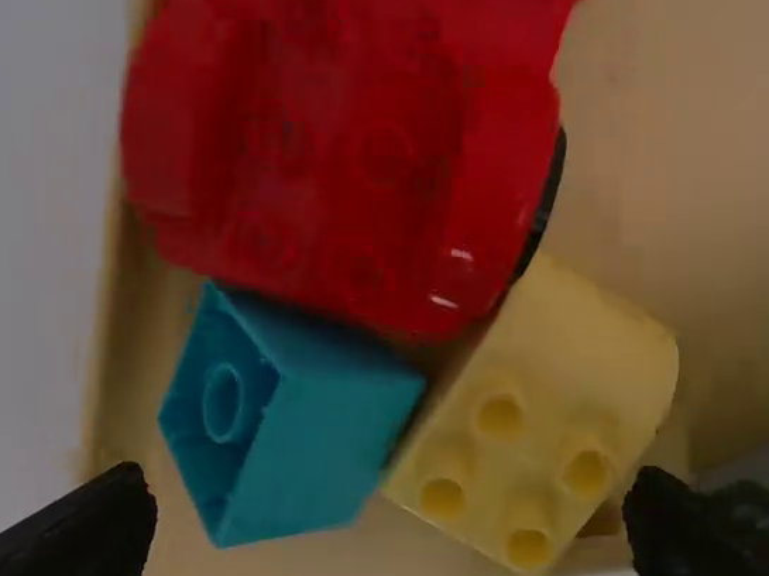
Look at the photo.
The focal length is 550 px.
<question>Hey, is the pale yellow block at (543, 420) within 0.05 m of your fingertips right now? Yes or no?</question>
<answer>yes</answer>
<question>Robot: what's my move to the teal block at (295, 420) in my own frame, on all axes? [m]</question>
<answer>The teal block at (295, 420) is 0.014 m left, 0.019 m up and 0.003 m back.</answer>
